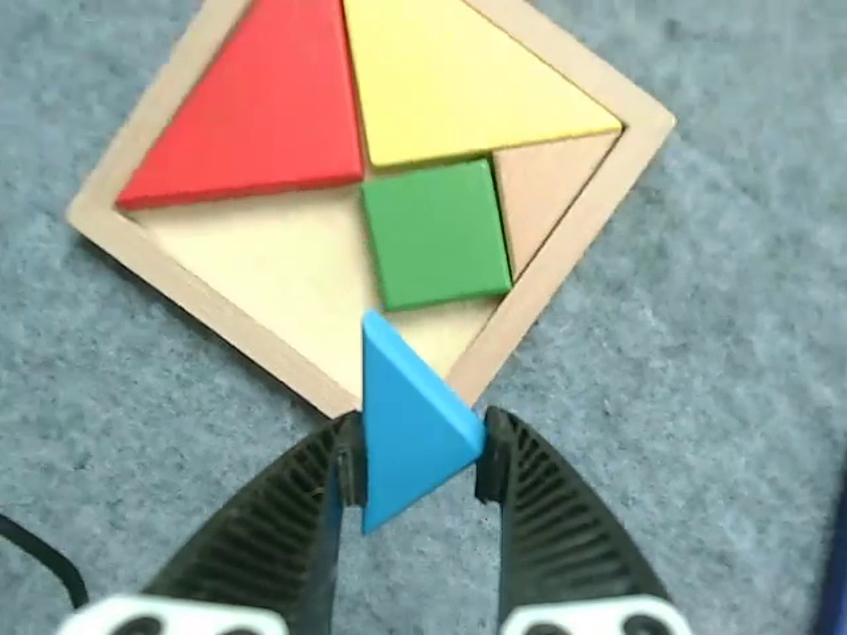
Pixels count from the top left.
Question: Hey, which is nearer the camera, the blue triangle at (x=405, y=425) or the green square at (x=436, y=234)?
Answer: blue triangle

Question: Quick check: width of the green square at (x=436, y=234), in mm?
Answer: 36

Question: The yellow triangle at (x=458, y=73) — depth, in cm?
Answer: 15.8

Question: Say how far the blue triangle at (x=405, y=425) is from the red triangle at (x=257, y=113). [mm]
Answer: 98

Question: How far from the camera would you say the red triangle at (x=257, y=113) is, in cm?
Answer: 16.0

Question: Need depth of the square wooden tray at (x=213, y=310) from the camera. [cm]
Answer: 16.3

